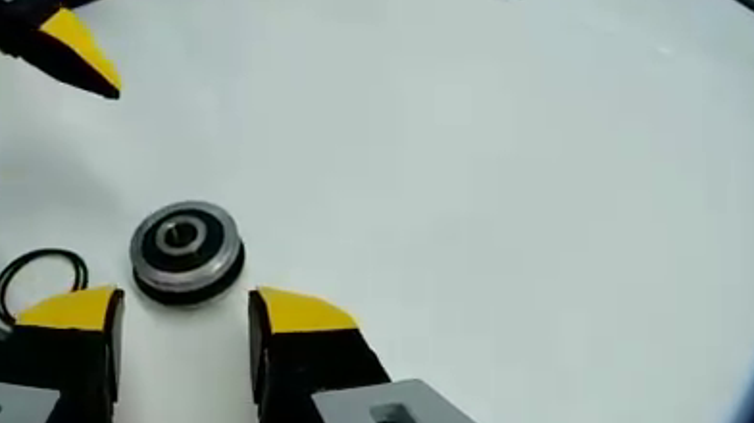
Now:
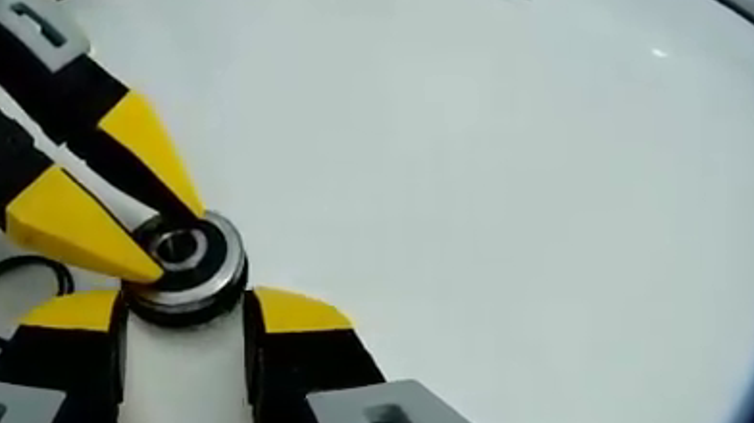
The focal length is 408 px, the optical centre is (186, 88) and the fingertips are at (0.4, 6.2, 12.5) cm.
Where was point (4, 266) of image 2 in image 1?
[26, 258]
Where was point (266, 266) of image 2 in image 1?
[270, 265]
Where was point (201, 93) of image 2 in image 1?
[206, 96]
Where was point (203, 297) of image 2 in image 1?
[202, 277]
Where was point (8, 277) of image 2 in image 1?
[30, 269]
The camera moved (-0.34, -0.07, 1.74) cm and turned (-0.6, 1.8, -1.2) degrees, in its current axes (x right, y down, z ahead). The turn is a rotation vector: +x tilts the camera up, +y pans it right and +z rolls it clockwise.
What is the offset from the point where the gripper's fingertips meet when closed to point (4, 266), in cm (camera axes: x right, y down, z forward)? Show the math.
Same point in image 1: (26, 258)
Lens distortion: too large to triangulate
Depth by eye ≈ 14.6 cm
Right of the camera ≈ -7.6 cm
Down from the camera ≈ 7.4 cm
Offset = (right, down, depth) - fingertips = (-7.6, 7.4, 14.6) - (0.4, 6.2, 12.5) = (-8.0, 1.2, 2.1) cm
If I closed now, would that point be between the fingertips? no
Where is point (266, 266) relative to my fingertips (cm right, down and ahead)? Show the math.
Same point in image 1: (270, 265)
Lens distortion: too large to triangulate
Depth by eye ≈ 13.2 cm
Right of the camera ≈ 2.8 cm
Down from the camera ≈ 6.3 cm
Offset = (right, down, depth) - fingertips = (2.8, 6.3, 13.2) - (0.4, 6.2, 12.5) = (2.4, 0.1, 0.7) cm
If I closed now, would that point be between the fingertips? maybe
